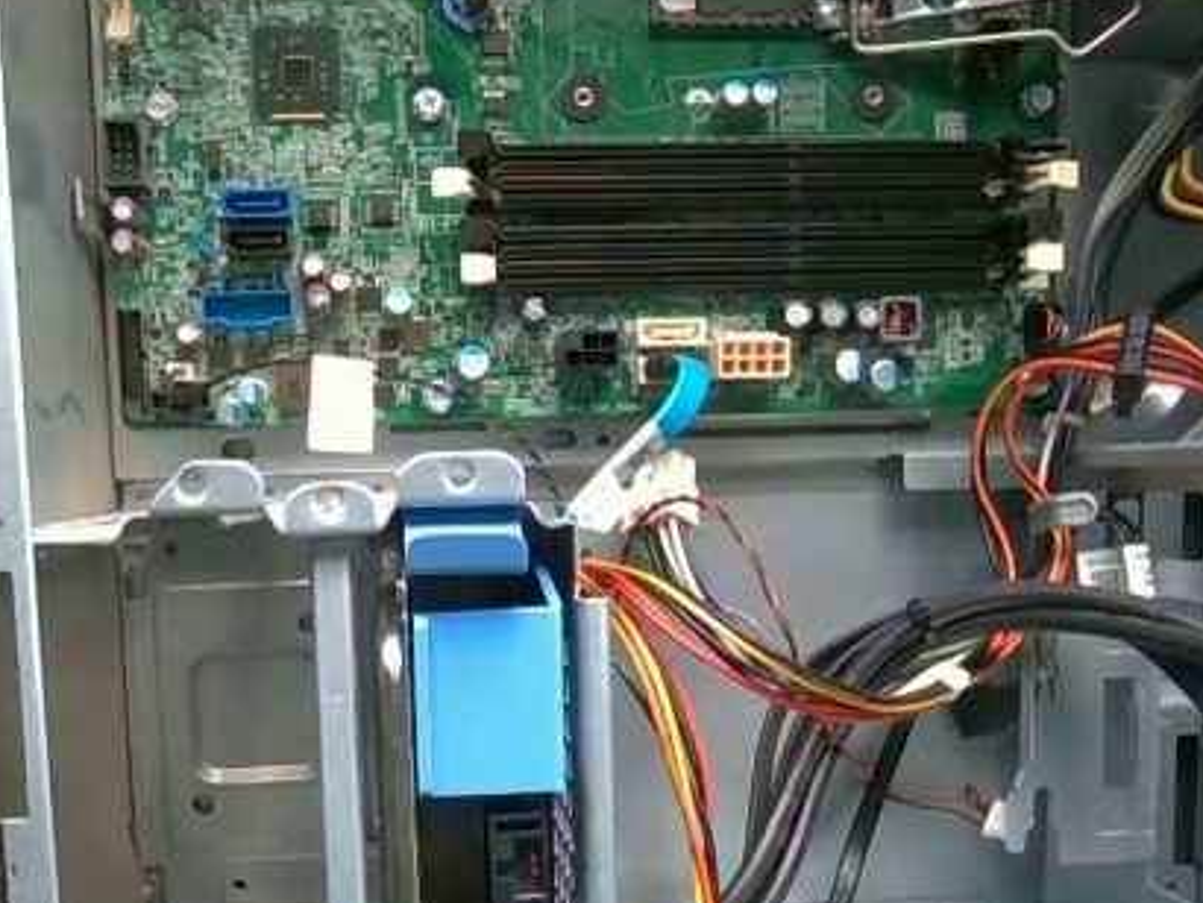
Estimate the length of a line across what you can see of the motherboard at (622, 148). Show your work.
Real span ~ 24.0 cm
Endpoints: (104, 148), (1063, 148)
Span in the image = 1063 - 104 = 959 px
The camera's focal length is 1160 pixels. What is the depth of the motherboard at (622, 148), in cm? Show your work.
Depth = focal length * real span / span in the image = 1160 * 24.0 / 959 = 29.0 cm
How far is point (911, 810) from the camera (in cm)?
33.4
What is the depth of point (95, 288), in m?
0.285
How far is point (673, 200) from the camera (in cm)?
29.5
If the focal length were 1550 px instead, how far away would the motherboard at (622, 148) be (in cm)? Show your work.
Depth = focal length * real span / span in the image = 1550 * 24.0 / 959 = 38.8 cm
